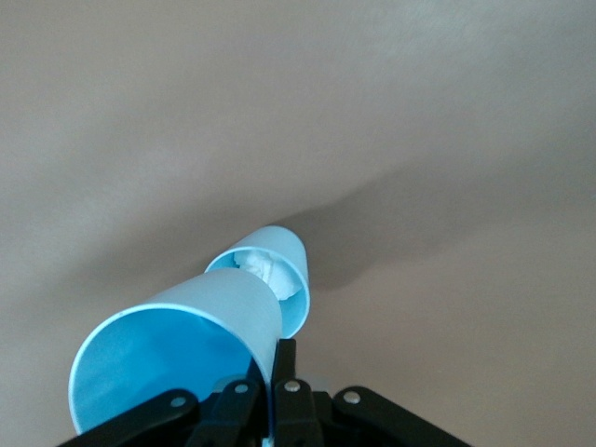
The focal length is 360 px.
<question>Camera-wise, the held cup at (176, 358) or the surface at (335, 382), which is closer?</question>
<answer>the held cup at (176, 358)</answer>
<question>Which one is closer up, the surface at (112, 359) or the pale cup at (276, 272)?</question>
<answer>the surface at (112, 359)</answer>
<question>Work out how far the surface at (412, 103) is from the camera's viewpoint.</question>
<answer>about 27.4 cm</answer>
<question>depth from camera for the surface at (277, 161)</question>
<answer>about 29.8 cm</answer>
